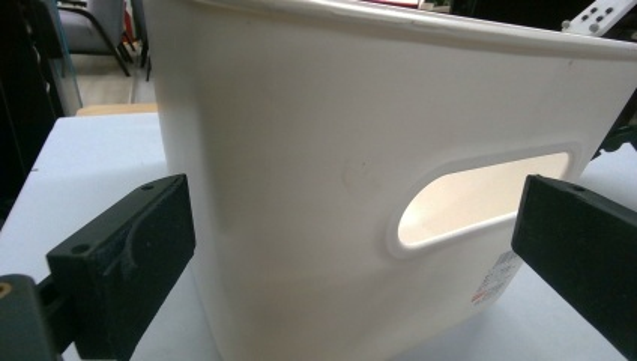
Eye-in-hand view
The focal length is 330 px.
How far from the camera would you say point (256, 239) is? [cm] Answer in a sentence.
In camera coordinates, point (256, 239) has a depth of 8.1 cm.
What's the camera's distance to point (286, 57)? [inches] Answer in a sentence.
From where the picture was taken, point (286, 57) is about 2.3 in away.
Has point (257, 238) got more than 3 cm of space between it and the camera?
yep
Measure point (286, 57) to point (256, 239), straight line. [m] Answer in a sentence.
The distance from point (286, 57) to point (256, 239) is 0.044 m.
